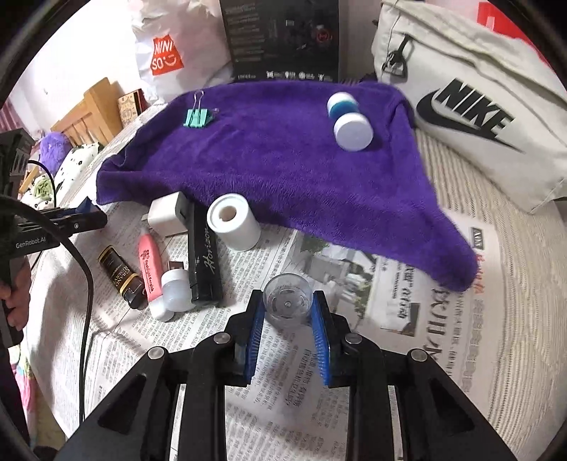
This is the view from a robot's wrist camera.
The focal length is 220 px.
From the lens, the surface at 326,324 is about 8.6 centimeters away.
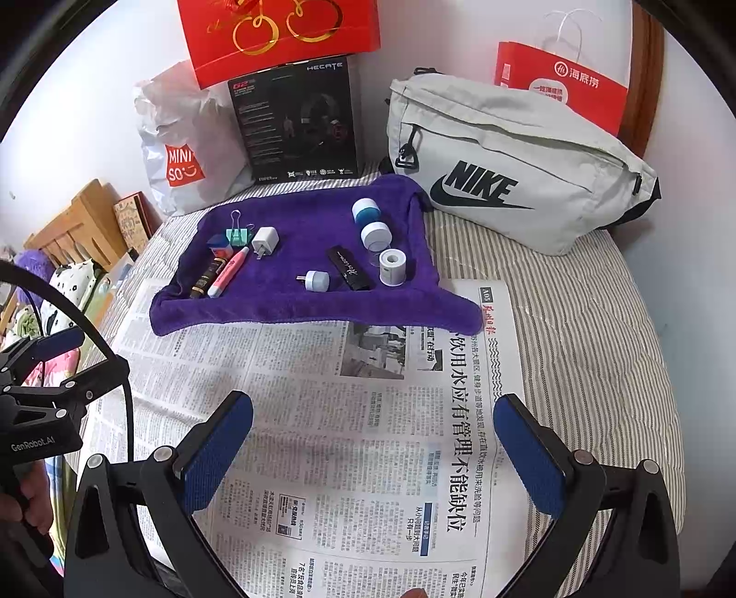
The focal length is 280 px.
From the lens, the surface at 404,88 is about 29.3 centimeters away.
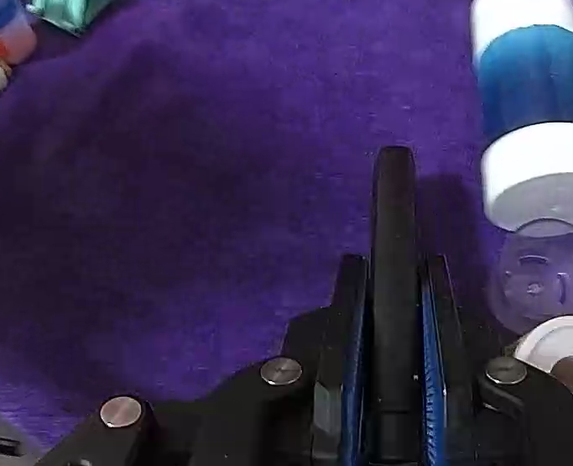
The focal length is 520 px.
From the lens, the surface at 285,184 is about 15.4 centimeters away.
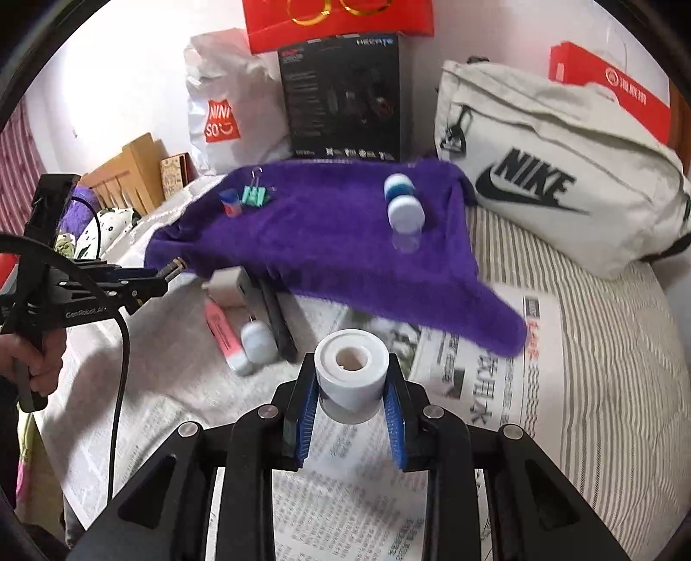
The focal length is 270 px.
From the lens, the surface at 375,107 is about 34.2 centimeters away.
